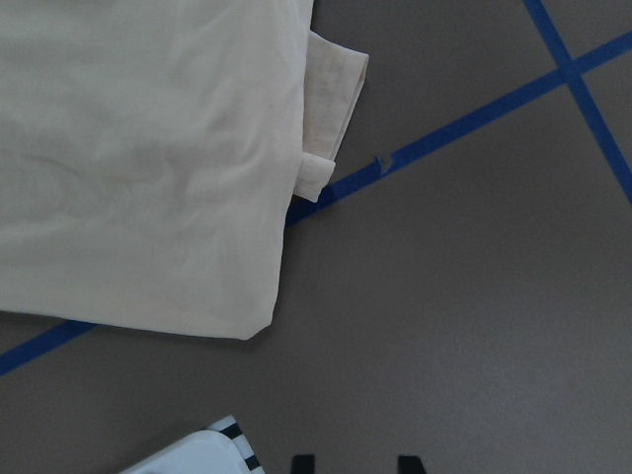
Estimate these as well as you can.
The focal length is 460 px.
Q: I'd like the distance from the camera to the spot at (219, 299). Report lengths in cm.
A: Estimated at 23.7 cm.
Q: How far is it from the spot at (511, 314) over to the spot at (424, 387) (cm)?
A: Somewhere around 6.4 cm.
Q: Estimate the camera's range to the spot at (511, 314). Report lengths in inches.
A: The spot at (511, 314) sits about 10.2 in away.
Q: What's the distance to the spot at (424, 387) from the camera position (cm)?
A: 25.3 cm, roughly.
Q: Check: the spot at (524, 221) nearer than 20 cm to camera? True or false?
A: false
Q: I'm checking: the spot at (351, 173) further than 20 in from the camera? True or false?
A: false
